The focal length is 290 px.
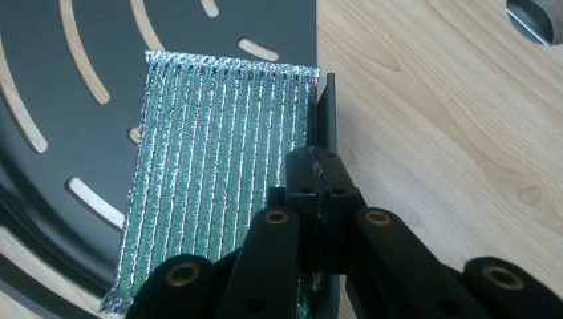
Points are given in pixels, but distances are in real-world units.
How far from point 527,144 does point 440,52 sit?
0.08 m

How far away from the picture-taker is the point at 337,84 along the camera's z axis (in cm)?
17.1

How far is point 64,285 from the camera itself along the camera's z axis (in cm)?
14.2

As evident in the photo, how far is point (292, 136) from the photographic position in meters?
0.13

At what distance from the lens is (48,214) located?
0.15m

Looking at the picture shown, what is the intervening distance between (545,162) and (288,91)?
0.16 m

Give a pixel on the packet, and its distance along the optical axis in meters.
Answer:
(219,180), 0.125 meters

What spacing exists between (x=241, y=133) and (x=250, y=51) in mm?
65

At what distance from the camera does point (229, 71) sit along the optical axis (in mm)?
135

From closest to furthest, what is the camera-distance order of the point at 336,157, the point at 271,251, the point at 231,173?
the point at 271,251 → the point at 336,157 → the point at 231,173

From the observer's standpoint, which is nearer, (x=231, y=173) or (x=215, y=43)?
(x=231, y=173)

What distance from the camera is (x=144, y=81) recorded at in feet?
0.54

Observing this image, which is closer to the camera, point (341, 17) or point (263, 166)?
point (263, 166)

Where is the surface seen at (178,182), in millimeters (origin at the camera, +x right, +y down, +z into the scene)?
(-43, 10, 122)

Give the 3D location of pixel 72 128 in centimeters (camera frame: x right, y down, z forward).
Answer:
(-11.3, -1.7, 15.6)

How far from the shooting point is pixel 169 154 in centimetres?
12.3

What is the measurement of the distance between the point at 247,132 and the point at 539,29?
0.746 ft

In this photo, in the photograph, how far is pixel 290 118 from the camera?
136 millimetres
